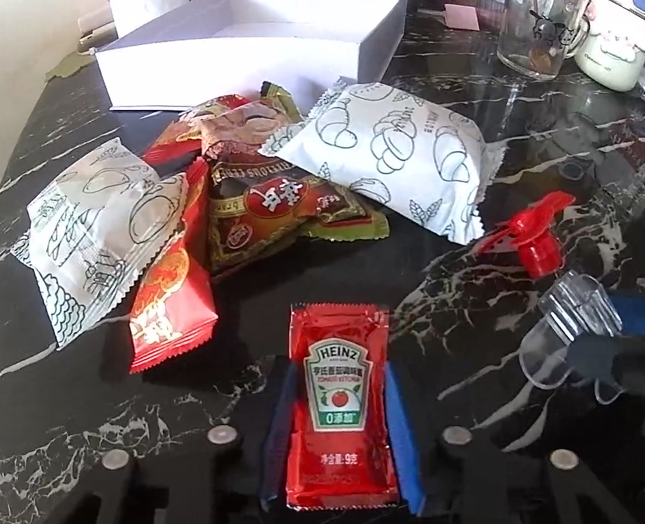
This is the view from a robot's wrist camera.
Need the farther of the surface at (465,381) and the surface at (86,71) from the camera. surface at (86,71)
In terms of depth, which comes first from the camera: the surface at (509,297) or the surface at (49,123)? surface at (509,297)
The surface at (524,267) — depth? I need it in centimeters. 15.4
how far away is the surface at (323,403) from the camera in this shot
I need it in centimeters. 11.1
Is the surface at (256,273) less than 20 cm out from the lens? (Y/N) Y
